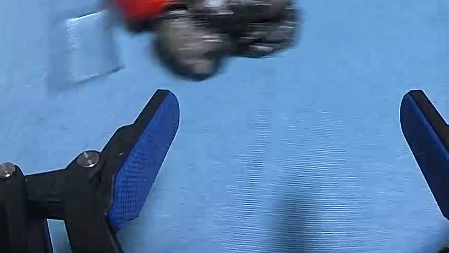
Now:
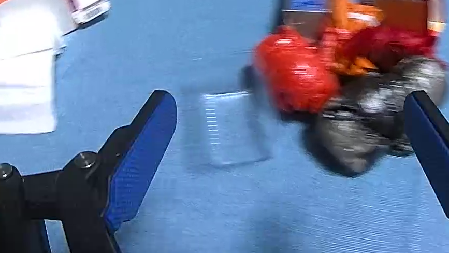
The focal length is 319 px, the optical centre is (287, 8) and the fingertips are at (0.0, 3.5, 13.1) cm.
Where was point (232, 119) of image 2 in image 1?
[90, 37]
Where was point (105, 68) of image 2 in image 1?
out of view
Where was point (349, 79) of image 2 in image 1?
out of view
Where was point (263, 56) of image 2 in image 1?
out of view
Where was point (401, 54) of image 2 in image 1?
out of view
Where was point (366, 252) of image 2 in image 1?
[217, 161]
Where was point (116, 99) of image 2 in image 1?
out of view
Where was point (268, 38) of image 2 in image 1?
out of view
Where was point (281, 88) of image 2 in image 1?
out of view
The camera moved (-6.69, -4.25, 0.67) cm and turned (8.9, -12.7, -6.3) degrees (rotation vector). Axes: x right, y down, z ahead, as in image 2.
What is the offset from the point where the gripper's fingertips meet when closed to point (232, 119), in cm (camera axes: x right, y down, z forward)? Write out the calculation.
Same point in image 1: (90, 37)
Lens distortion: too large to triangulate
Depth by eye ≈ 24.0 cm
Right of the camera ≈ -4.3 cm
Down from the camera ≈ 8.8 cm
From the fingertips = (right, down, depth) − fingertips = (-4.3, 8.8, 24.0) − (0.0, 3.5, 13.1) = (-4.3, 5.3, 10.9) cm
Would closing now pinch that exact spot? no
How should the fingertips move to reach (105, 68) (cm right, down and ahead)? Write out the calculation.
Same point in image 1: out of view, so can't triangulate
Depth by eye ≈ 26.9 cm
Right of the camera ≈ -17.6 cm
Down from the camera ≈ 5.8 cm
From the fingertips = (right, down, depth) − fingertips = (-17.6, 5.8, 26.9) − (0.0, 3.5, 13.1) = (-17.6, 2.3, 13.8) cm
Would closing now pinch that exact spot? no
